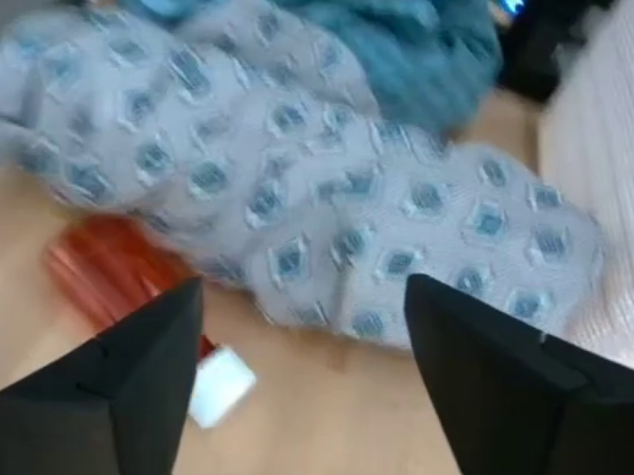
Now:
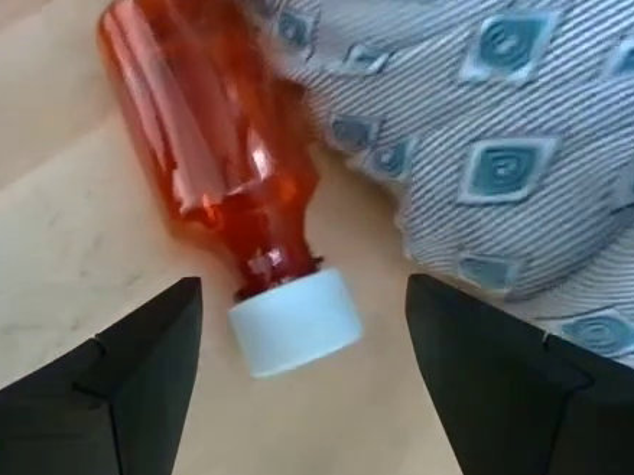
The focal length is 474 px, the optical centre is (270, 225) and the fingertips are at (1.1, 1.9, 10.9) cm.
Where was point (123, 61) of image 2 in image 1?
[62, 273]
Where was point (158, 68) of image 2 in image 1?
[85, 268]
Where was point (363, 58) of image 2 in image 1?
[199, 228]
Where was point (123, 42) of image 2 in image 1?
[59, 262]
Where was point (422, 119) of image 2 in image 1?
[244, 251]
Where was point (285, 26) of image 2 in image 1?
[153, 223]
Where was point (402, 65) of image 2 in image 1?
[220, 227]
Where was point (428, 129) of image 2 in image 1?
[249, 255]
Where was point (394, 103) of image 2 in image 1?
[227, 247]
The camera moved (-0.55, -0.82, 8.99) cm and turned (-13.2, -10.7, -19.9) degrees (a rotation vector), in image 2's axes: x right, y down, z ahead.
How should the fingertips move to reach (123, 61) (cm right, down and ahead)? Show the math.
Same point in image 1: (62, 273)
Lens distortion: small
Corrected for the turn = (62, 273) rotated by (13.2, 10.7, 19.9) degrees = (171, 110)
Parallax in y = 110 − 61 = 49 px
Pixels from centre = 110 − 225 = -115 px
Depth = (focal length × move down − pixels from centre × move ahead) / parallax = (474 × (-0.82) − (-115) × 8.99) / 49 = (-388.68 − (-1033.85)) / 49 = 645.17 / 49 = 13.2 cm
Right of the camera = (x − centre x) × depth / focal length = (123 − 270) × 13.2 / 474 = -4.1 cm
Down from the camera = (y − centre y) × depth / focal length = (61 − 225) × 13.2 / 474 = -4.6 cm
From the fingertips = (right, down, depth) − fingertips = (-4.1, -4.6, 13.2) − (1.1, 1.9, 10.9) = (-5.2, -6.5, 2.3) cm
Would the fingertips close on that exact spot? no
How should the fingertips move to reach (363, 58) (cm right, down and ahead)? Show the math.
Same point in image 1: (199, 228)
Lens distortion: small
Corrected for the turn = (199, 228) rotated by (13.2, 10.7, 19.9) degrees = (308, 110)
Parallax in x = 308 − 363 = -55 px
Pixels from centre = 308 − 270 = 38 px
Depth = (focal length × move right − pixels from centre × move ahead) / parallax = (474 × (-0.55) − 38 × 8.99) / (-55) = (-260.7 − 341.62) / (-55) = -602.32 / (-55) = 11.0 cm
Right of the camera = (x − centre x) × depth / focal length = (363 − 270) × 11.0 / 474 = 2.2 cm
Down from the camera = (y − centre y) × depth / focal length = (58 − 225) × 11.0 / 474 = -3.9 cm
From the fingertips = (right, down, depth) − fingertips = (2.2, -3.9, 11.0) − (1.1, 1.9, 10.9) = (1.1, -5.8, 0.1) cm
Would the fingertips close on that exact spot? no
